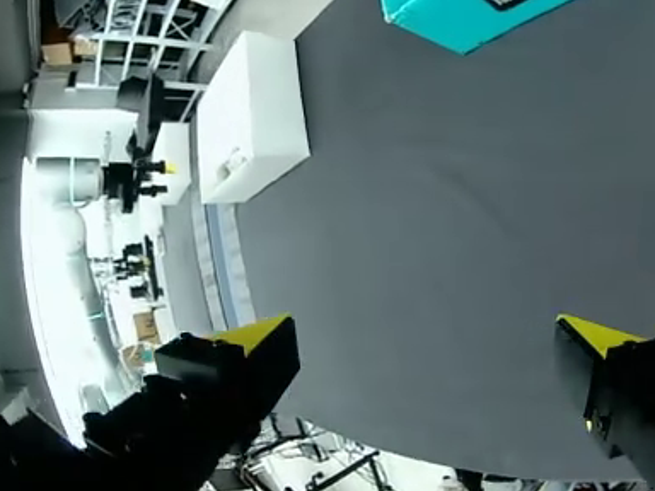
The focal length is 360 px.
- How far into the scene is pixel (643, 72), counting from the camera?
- 23.7 centimetres
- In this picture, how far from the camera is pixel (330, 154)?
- 70.0 centimetres
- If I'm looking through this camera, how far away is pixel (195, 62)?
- 419.4 centimetres
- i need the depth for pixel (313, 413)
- 95.0 centimetres
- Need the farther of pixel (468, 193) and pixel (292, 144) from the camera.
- pixel (292, 144)
